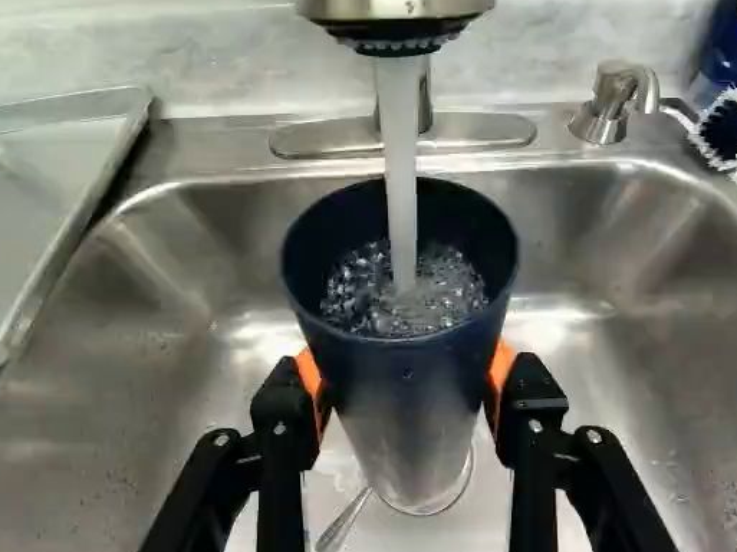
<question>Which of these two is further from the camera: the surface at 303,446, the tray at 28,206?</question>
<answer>The tray at 28,206.</answer>
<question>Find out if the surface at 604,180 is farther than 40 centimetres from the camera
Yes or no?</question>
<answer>No.</answer>
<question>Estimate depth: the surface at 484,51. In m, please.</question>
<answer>~0.343 metres.</answer>
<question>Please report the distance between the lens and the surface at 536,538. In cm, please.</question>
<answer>~8.5 centimetres.</answer>
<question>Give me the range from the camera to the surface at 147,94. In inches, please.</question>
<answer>~15.1 inches.</answer>
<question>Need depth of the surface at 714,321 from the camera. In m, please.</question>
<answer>~0.266 metres.</answer>
